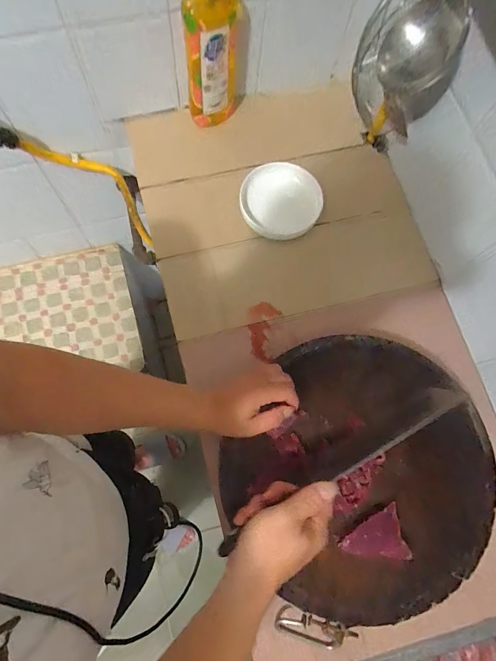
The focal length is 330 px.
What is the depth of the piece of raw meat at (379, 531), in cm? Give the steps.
Edges: (337, 544), (407, 544)
Physical size ~ 8.9 cm
Apparent size = 407 - 337 = 70 px
Distance = focal length * physical size / apparent size = 330 * 8.9 / 70 = 42.0 cm
